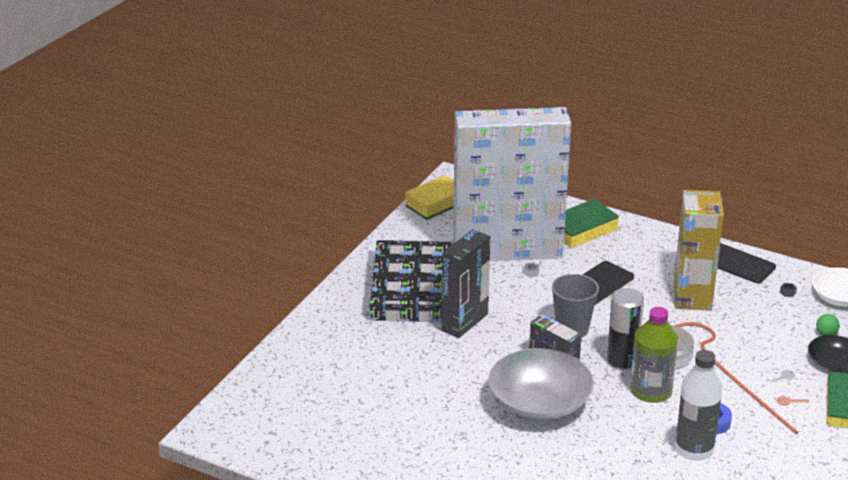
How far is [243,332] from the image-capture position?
3982 millimetres

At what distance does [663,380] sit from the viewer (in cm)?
276.5

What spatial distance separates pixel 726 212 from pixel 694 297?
147.4cm

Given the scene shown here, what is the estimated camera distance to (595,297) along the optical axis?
2.89m

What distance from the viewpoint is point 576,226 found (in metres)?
3.16

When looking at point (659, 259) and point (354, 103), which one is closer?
point (659, 259)

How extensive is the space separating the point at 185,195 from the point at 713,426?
2154 millimetres

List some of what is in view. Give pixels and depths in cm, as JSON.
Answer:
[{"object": "bowl", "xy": [830, 352], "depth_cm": 289.6}, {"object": "phone", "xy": [744, 264], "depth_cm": 310.6}]

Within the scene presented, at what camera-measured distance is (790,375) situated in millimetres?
2844

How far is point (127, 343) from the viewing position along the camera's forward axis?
12.941 feet

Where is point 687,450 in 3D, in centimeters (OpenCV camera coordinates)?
(40.6, 32.5, 266.5)

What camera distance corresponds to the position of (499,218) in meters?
3.07

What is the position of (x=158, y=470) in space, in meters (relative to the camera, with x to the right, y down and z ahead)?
(-0.550, 0.478, 3.582)

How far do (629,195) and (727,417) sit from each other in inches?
70.88

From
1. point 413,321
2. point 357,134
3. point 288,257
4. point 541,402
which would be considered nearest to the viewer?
point 541,402

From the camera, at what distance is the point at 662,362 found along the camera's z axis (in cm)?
274.4

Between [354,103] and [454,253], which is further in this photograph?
[354,103]

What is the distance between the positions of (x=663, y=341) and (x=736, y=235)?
1660mm
